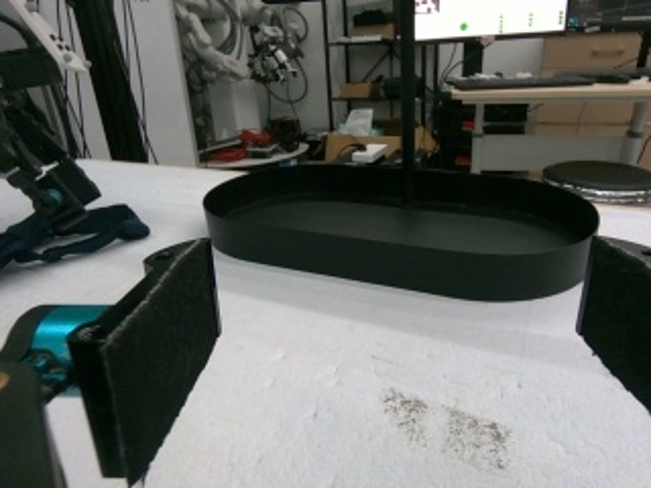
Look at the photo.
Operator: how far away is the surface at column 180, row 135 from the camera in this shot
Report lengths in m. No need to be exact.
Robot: 2.2 m
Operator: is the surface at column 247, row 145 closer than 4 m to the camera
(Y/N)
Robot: Y
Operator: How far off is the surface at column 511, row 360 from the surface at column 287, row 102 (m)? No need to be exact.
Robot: 3.2 m
